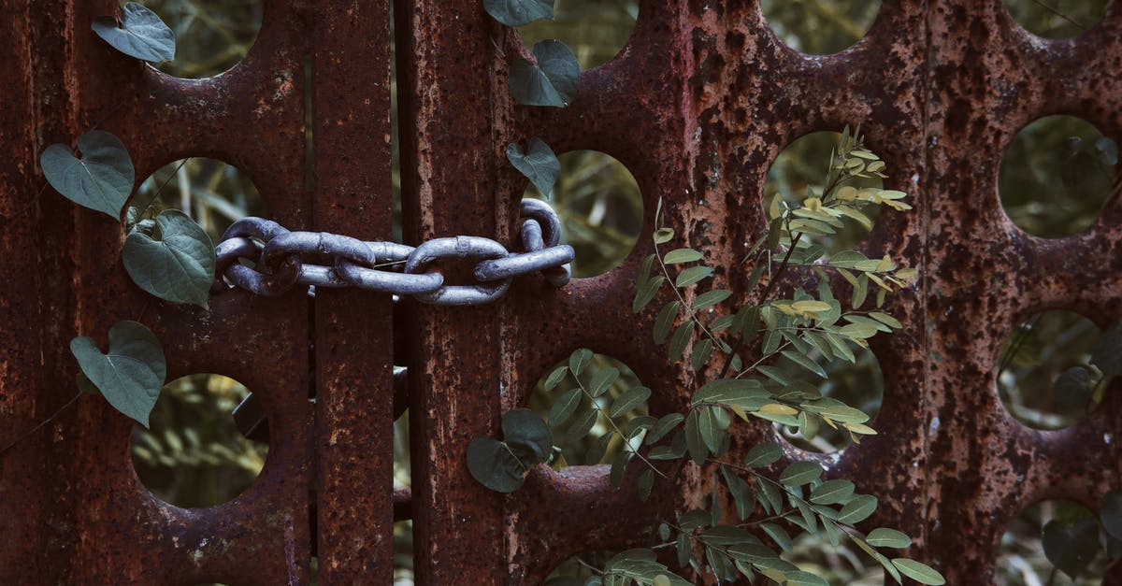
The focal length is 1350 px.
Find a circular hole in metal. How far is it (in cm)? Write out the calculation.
Pixel: (198, 442)
Opposite edges: (167, 502), (232, 378)
Size in the image = sqrt((232 - 167)^2 + (502 - 378)^2) = 140 px
Real size: about 6.2 cm
Depth = focal length * real size / size in the image = 1350 * 6.2 / 140 = 59.8 cm
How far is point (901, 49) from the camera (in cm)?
36.5
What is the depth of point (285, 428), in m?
0.33
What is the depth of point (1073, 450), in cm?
38.3
